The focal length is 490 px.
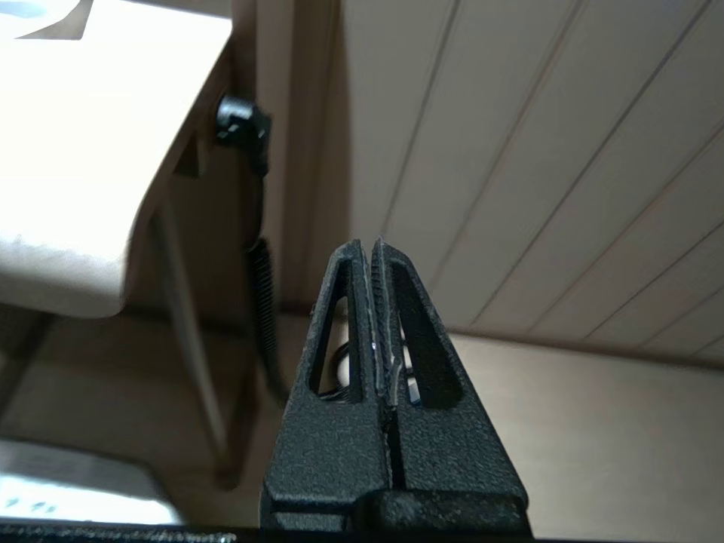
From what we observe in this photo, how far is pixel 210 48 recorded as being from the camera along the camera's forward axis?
0.35 m

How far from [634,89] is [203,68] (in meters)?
0.50

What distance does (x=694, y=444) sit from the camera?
3.397 feet

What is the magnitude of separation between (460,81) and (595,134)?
0.20 m

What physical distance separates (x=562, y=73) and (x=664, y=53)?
0.10 meters

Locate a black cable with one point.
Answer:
[260,302]

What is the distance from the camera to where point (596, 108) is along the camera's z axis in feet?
1.99

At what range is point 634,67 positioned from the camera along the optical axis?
570mm

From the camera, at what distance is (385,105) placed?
0.62 metres

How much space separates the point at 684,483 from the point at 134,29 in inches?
46.36

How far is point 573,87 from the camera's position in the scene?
0.58 metres

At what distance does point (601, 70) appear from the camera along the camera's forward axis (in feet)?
1.86

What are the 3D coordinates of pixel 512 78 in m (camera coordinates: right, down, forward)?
(0.173, -0.224, 0.576)

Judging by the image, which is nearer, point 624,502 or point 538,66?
point 538,66

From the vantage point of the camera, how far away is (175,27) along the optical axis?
13.96 inches

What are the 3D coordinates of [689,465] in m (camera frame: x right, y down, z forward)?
(0.647, 0.385, 1.007)

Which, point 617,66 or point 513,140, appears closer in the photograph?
point 617,66

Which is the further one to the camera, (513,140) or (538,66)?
(513,140)
